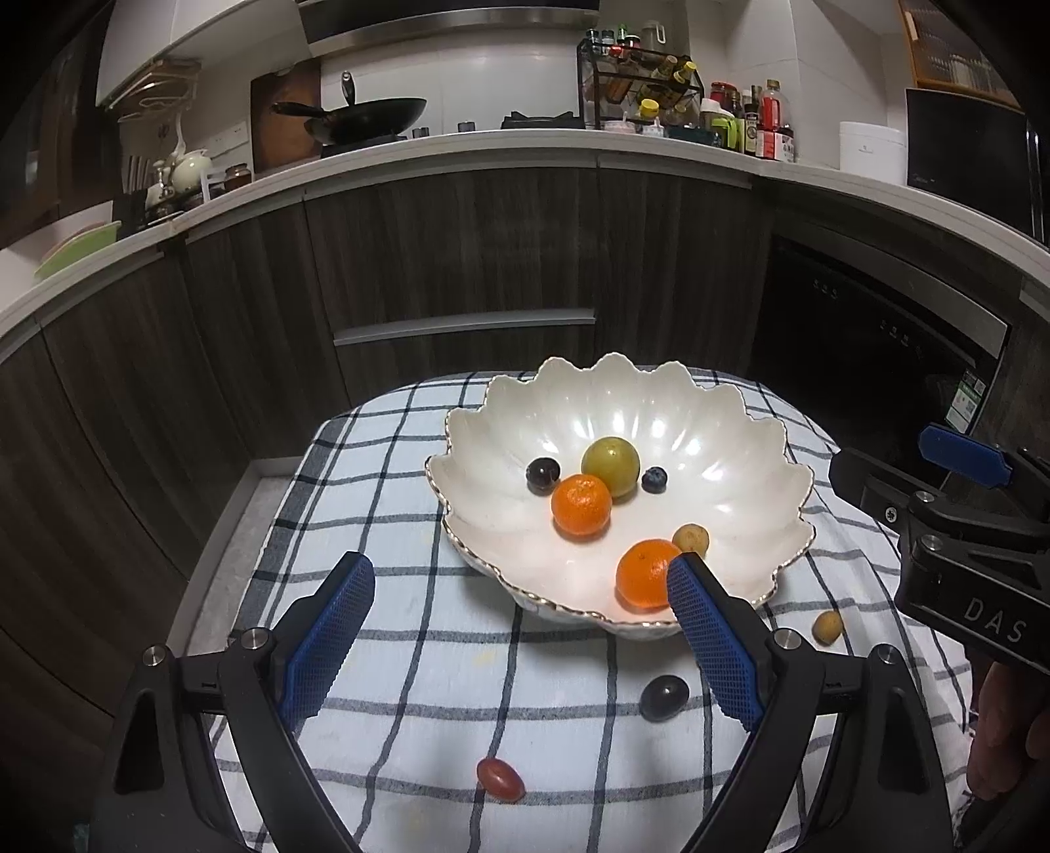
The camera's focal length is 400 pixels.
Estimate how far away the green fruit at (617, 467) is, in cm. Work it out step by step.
Actual span ≈ 4.5 cm
Endpoints: (591, 445), (636, 482)
Apparent span = √((636 − 591)² + (482 − 445)²) = 58 px
Distance from the camera = focal length × actual span ÷ apparent span = 400 × 4.5 ÷ 58 = 31.0 cm
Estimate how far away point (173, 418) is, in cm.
65.7
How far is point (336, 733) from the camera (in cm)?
17.5
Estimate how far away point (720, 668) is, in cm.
7.2
